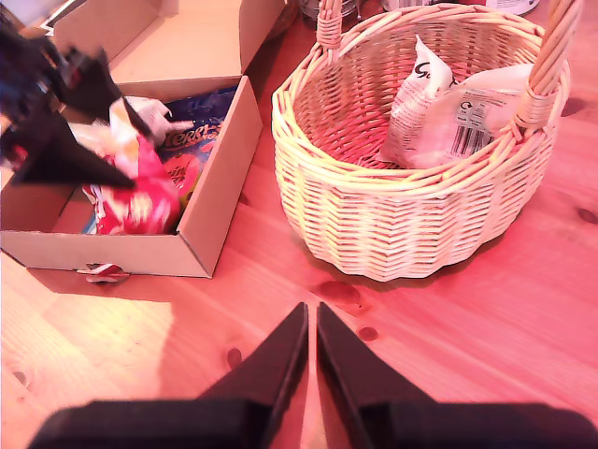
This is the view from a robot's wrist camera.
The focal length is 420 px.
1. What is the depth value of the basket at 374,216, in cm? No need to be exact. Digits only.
25
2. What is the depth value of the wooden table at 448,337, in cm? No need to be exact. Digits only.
30
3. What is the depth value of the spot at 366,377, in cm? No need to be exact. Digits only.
9
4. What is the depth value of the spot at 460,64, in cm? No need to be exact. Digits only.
36
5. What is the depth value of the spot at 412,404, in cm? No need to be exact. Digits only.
6
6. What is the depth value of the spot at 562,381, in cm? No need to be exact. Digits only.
27
